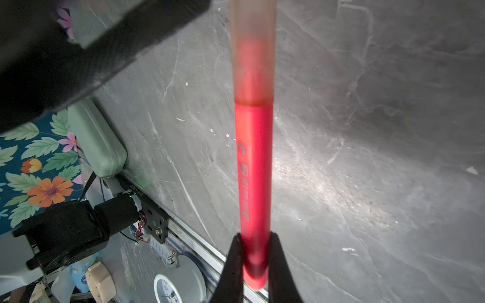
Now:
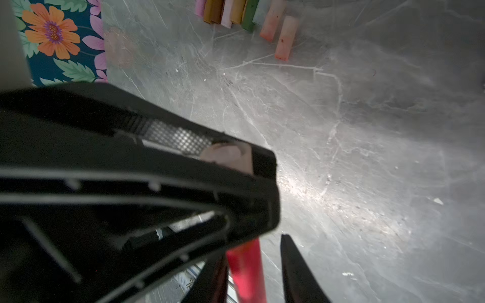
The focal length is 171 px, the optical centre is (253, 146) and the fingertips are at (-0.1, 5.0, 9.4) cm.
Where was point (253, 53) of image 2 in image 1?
out of view
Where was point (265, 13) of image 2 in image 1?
out of view
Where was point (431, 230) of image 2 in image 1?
[456, 204]
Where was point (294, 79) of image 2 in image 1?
[311, 14]
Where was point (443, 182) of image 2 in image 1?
[483, 148]
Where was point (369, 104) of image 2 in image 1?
[407, 48]
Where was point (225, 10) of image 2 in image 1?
out of view
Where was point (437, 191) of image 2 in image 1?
[474, 158]
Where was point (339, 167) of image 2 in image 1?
[355, 129]
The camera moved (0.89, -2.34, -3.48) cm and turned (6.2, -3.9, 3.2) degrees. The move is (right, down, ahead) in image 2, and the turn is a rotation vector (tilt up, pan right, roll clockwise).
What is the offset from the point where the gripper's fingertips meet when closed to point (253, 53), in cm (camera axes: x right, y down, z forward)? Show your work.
Match in image 1: out of view, so can't triangulate
Estimated depth ≈ 20.8 cm
Right of the camera ≈ 0.0 cm
Down from the camera ≈ -10.6 cm
From the fingertips = (right, down, depth) - fingertips = (0.0, -10.6, 20.8) - (-0.1, 5.0, 9.4) = (0.1, -15.6, 11.4) cm
Is that point where the fingertips would close? no
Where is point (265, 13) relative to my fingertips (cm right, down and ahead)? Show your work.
Match in image 1: out of view, so can't triangulate
Estimated depth ≈ 18.0 cm
Right of the camera ≈ 1.3 cm
Down from the camera ≈ -13.1 cm
From the fingertips = (right, down, depth) - fingertips = (1.3, -13.1, 18.0) - (-0.1, 5.0, 9.4) = (1.4, -18.1, 8.6) cm
Is that point where the fingertips would close? no
